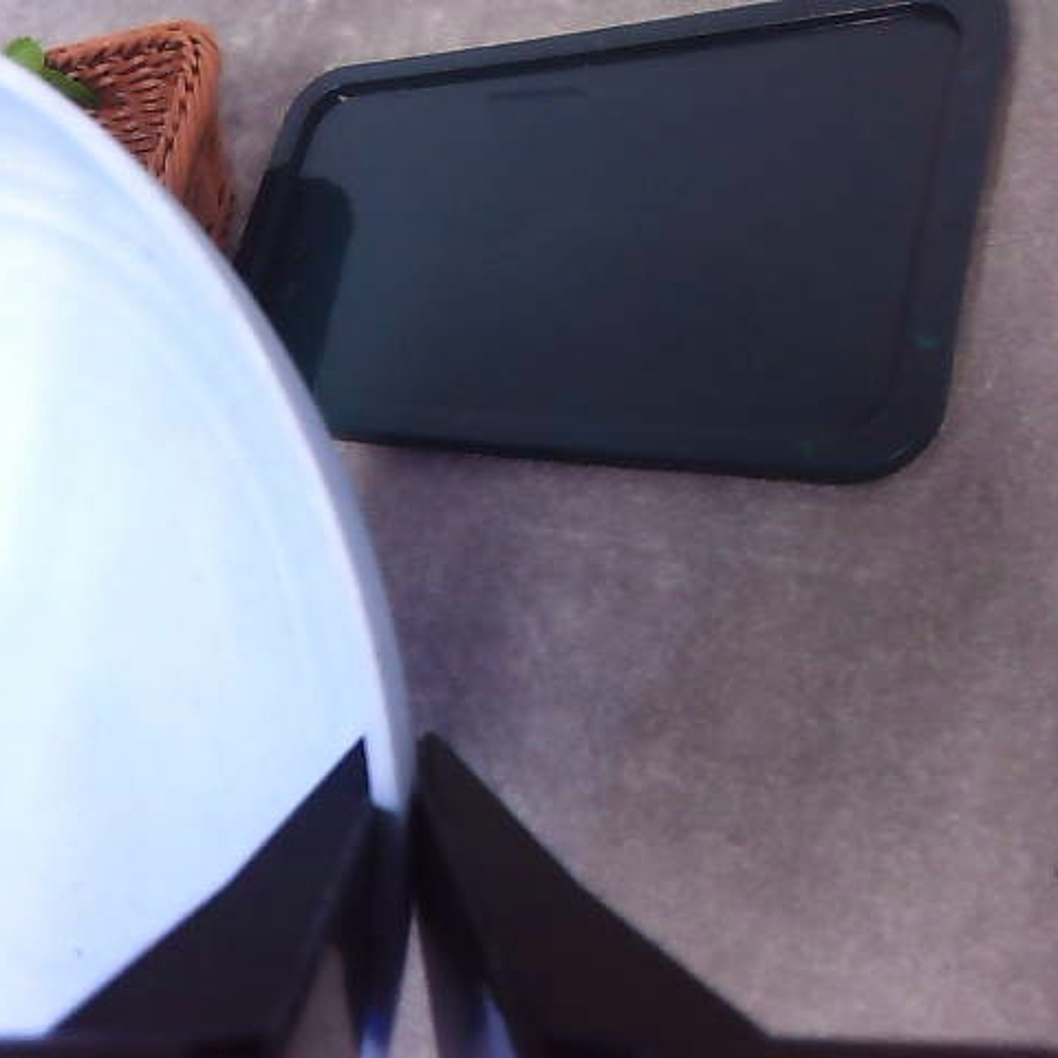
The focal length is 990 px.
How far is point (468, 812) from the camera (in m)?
0.101
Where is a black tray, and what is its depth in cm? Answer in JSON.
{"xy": [664, 243], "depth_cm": 31.8}
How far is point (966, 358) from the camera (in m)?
0.266
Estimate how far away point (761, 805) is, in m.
0.253
